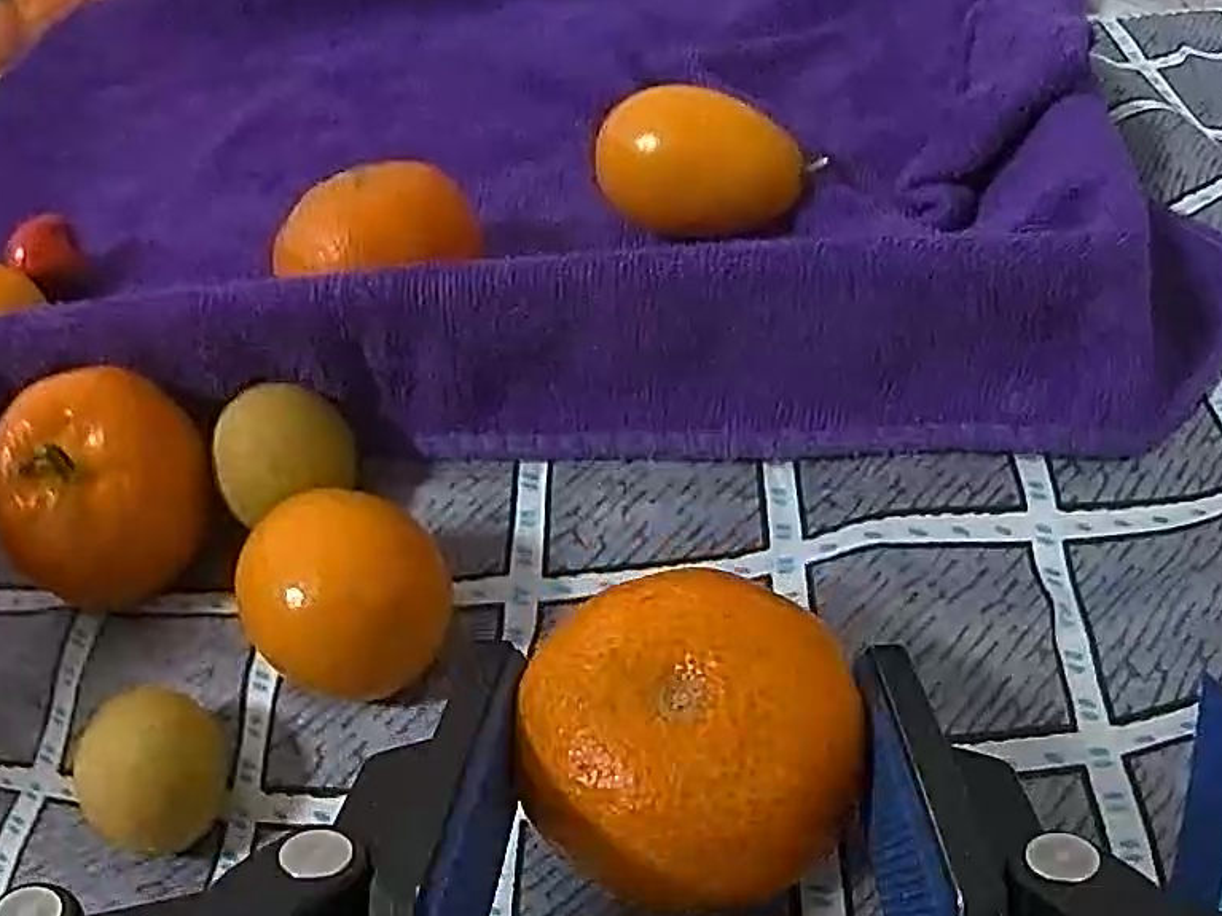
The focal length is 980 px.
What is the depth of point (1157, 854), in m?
0.109
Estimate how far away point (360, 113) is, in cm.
26.5
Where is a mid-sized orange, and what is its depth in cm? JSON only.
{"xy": [341, 596], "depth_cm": 12.8}
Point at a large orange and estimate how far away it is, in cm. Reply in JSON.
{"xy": [94, 485], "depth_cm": 13.6}
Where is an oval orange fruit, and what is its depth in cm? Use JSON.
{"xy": [700, 158], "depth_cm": 18.7}
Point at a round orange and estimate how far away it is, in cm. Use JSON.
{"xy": [378, 219], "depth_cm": 17.2}
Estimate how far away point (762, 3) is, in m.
0.273
